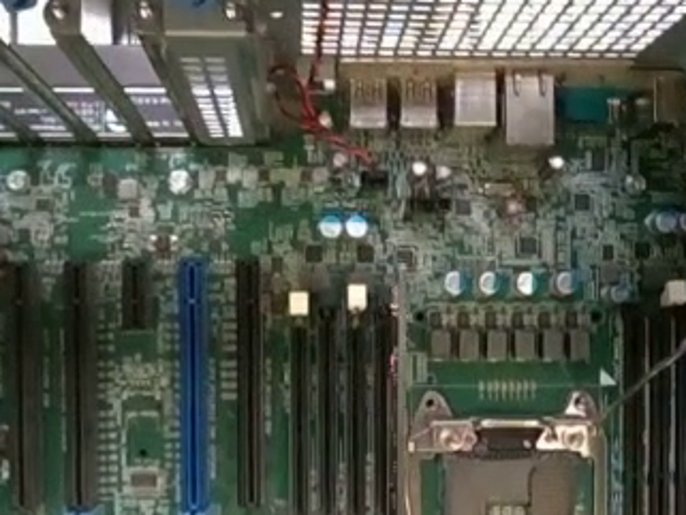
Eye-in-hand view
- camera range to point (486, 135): 309mm
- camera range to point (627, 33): 264mm
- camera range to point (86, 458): 293mm
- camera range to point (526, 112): 292mm
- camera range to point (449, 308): 314mm
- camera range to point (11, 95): 255mm
